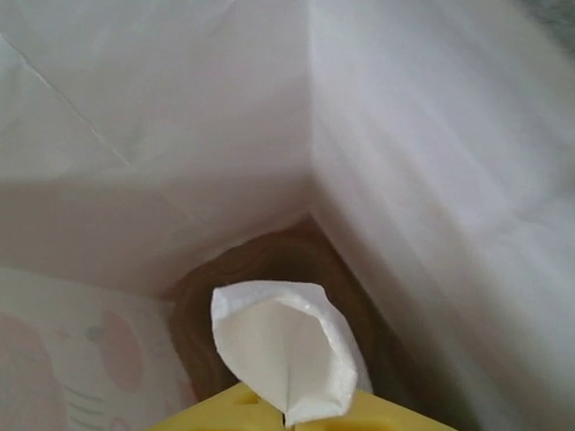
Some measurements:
[request] Can you estimate how far pixel <251, 422> is from pixel <254, 401>, in millimeters? Reply in plain English.
[reply] The 3D distance between pixel <254, 401> and pixel <251, 422> comes to 7 millimetres.
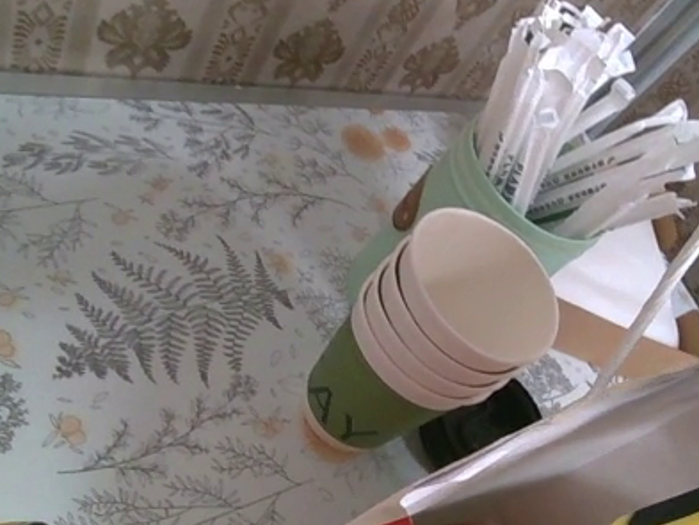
[request] Can you estimate how far pixel <52, 118> is from pixel <591, 287>, in millimeters? Reply in plain English.
[reply] The 3D distance between pixel <591, 287> and pixel <52, 118> comes to 430 millimetres.
